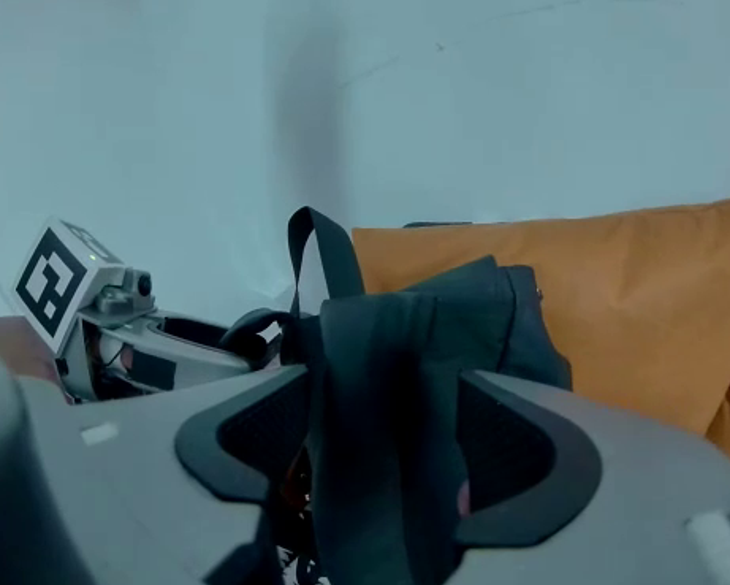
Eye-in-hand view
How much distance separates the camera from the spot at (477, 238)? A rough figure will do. 0.25 m
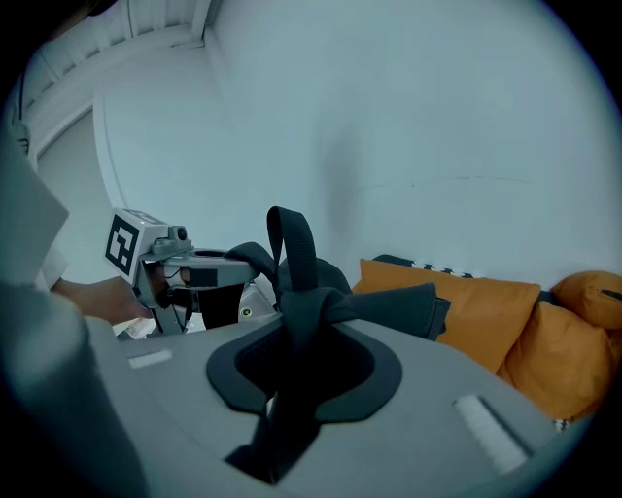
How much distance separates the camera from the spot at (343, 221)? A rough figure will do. 0.67 m
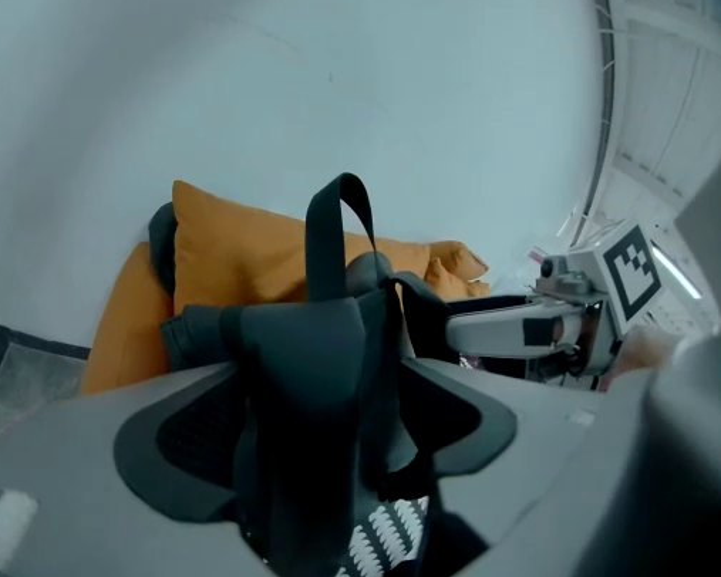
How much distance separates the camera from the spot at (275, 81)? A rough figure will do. 0.23 m
